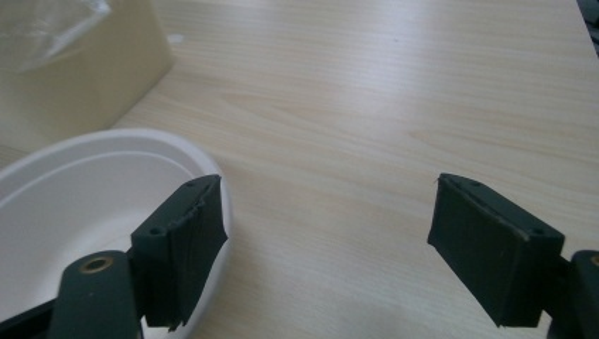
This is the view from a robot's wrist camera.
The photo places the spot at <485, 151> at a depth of 7.7 inches.
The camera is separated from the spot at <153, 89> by 10.1 inches.
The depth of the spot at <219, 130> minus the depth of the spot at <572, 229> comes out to 2.4 inches.
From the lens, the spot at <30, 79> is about 6.9 inches away.
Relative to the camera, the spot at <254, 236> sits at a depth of 6.6 inches.
